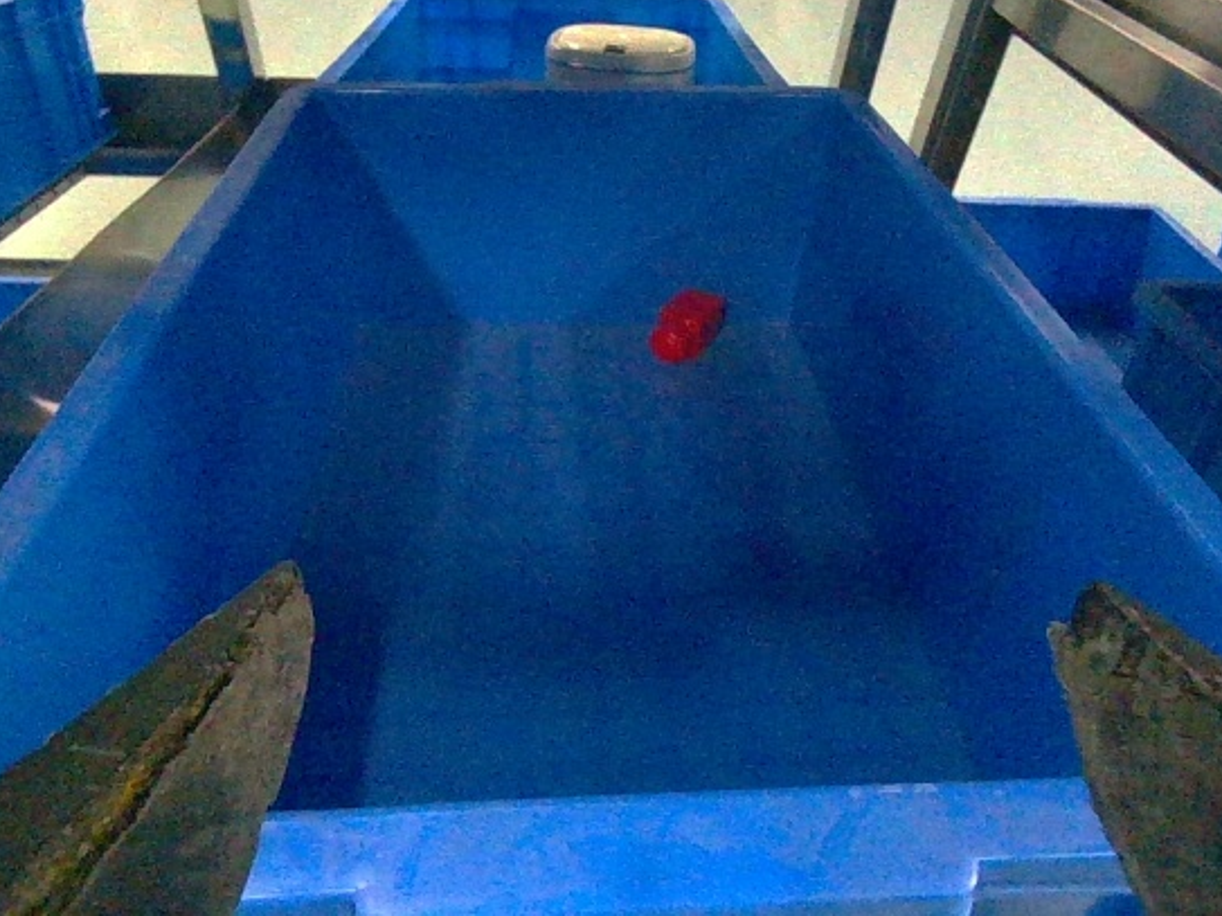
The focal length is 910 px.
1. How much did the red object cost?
Can't tell from the photo.
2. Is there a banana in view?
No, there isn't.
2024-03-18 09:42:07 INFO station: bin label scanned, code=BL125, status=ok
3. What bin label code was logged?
The logged bin label code is BL125.
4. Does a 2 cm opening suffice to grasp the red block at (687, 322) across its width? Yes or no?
No
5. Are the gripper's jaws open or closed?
Open.
